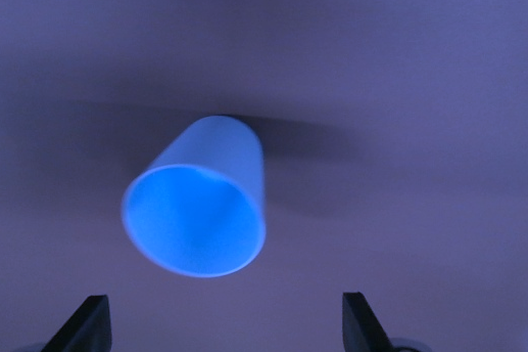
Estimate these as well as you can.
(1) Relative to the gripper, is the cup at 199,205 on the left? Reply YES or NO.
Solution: YES
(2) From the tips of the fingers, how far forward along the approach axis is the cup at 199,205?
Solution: approx. 0.112 metres
